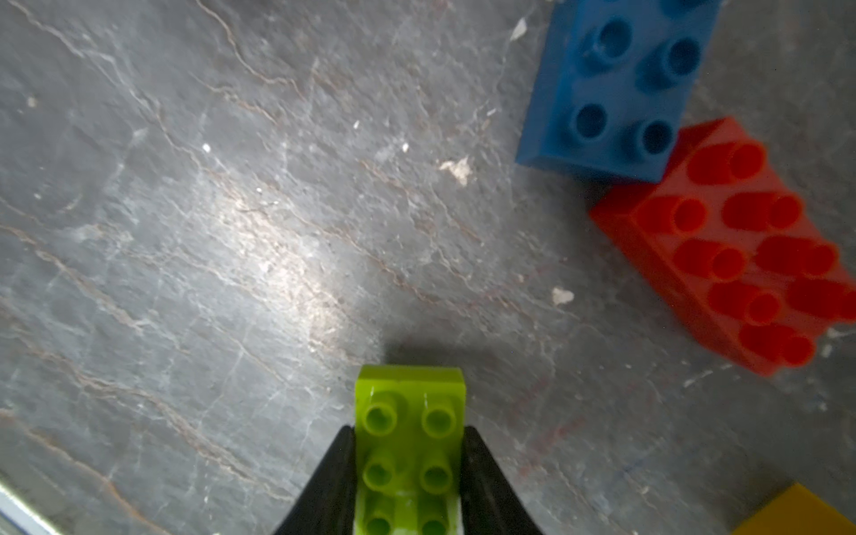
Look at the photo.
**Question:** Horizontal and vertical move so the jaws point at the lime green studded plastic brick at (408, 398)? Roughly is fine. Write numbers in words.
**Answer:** left by zero centimetres, then up by two centimetres

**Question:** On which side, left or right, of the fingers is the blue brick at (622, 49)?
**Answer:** right

